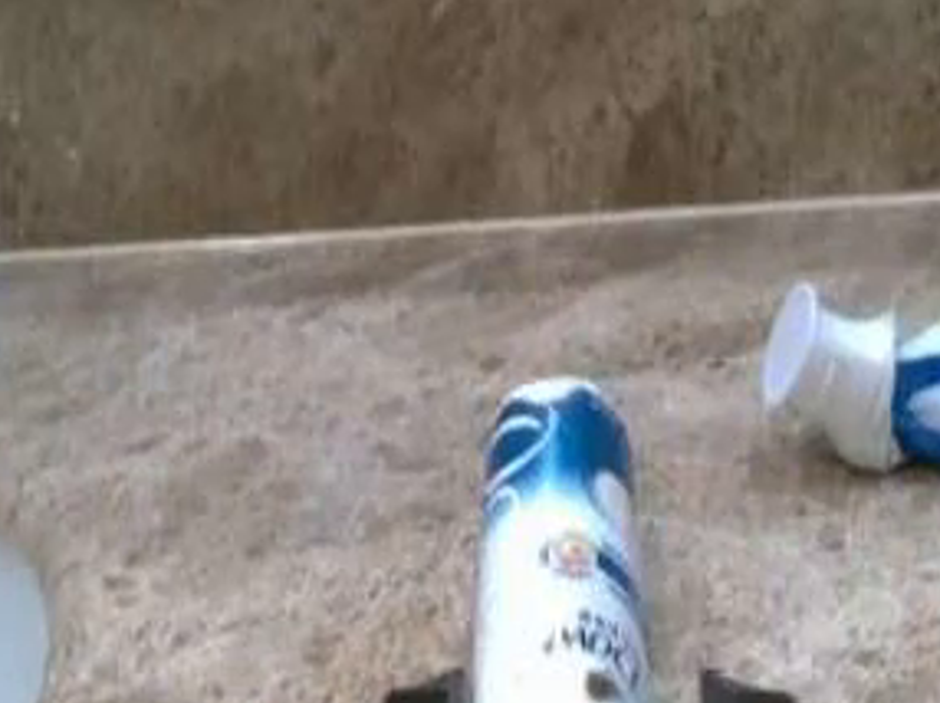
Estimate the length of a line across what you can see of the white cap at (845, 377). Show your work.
Physical span ≈ 3.4 cm
Edges: (764, 377), (892, 377)
Span in pixels = 892 - 764 = 128 px
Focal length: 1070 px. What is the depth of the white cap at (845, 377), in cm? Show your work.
Distance from the camera = focal length × physical span / span in pixels = 1070 × 3.4 / 128 = 28.4 cm
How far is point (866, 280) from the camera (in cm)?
37.9
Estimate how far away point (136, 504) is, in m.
0.337
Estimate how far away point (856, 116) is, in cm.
41.4
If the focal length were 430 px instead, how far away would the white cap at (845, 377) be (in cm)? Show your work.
Distance from the camera = focal length × physical span / span in pixels = 430 × 3.4 / 128 = 11.4 cm
